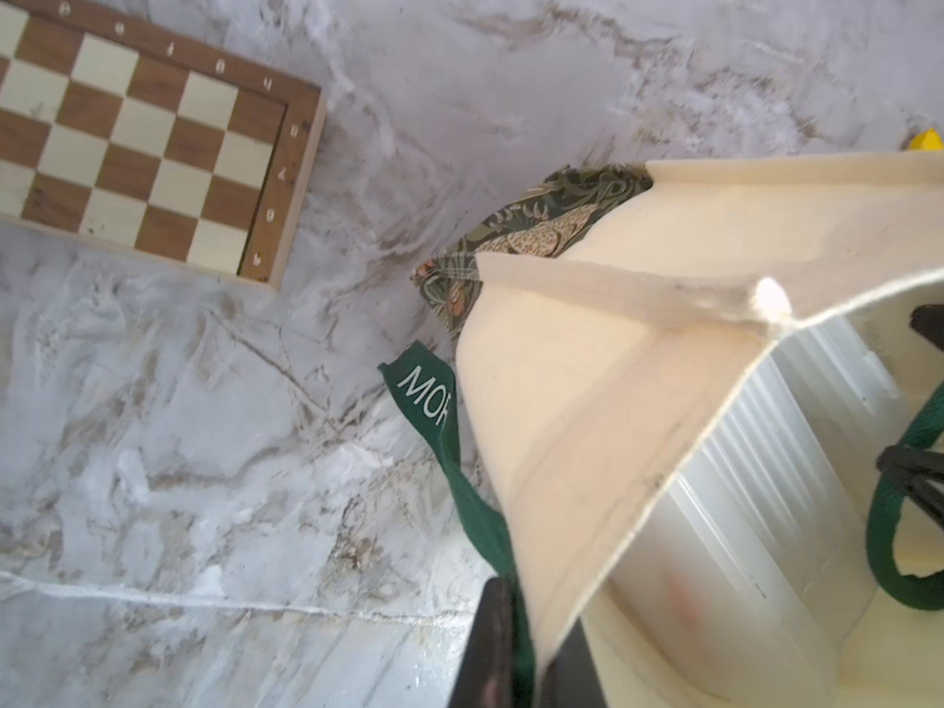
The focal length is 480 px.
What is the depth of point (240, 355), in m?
0.295
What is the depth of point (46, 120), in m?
0.250
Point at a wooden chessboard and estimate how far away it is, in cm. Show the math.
Location: (45, 112)
Opposite edges: (30, 224), (97, 4)
Size in pixels = √((97 − 30)² + (224 − 4)²) = 230 px
Actual size ≈ 11.8 cm
Distance = focal length × actual size ÷ size in pixels = 480 × 11.8 ÷ 230 = 24.6 cm
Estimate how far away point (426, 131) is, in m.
0.340
